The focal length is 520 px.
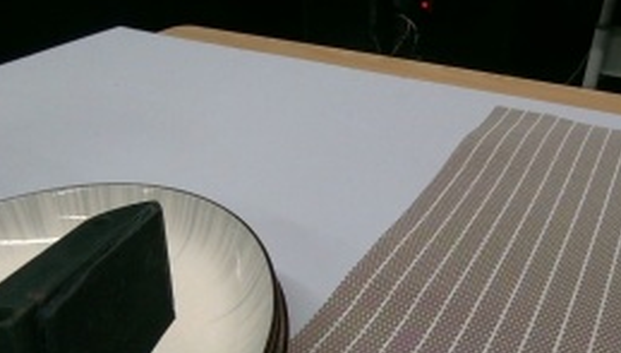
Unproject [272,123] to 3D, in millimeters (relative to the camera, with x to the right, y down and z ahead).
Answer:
(-28, -41, 414)

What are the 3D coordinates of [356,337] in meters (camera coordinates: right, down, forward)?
(0.020, 0.070, 0.223)

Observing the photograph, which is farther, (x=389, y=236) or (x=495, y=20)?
(x=495, y=20)

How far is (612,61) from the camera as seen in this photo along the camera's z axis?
4.809ft

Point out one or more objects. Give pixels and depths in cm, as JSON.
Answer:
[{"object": "placemat", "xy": [528, 274], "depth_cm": 24.3}, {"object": "plate", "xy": [207, 274], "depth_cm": 23.6}]

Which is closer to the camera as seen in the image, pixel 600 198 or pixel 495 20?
pixel 600 198

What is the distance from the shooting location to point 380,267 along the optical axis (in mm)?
259

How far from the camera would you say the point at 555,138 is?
355mm

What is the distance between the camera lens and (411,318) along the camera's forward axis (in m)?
0.228

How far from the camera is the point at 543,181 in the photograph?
310 millimetres

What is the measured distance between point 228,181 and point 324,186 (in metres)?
0.063

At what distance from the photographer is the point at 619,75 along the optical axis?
1.467 m

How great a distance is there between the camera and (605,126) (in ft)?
1.210

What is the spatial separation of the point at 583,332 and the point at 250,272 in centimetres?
14.5

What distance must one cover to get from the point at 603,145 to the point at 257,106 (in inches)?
10.48

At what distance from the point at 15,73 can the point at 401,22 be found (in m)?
1.529

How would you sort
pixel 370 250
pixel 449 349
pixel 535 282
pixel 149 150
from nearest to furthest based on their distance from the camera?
pixel 449 349 < pixel 535 282 < pixel 370 250 < pixel 149 150

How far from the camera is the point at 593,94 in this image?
44.1 centimetres
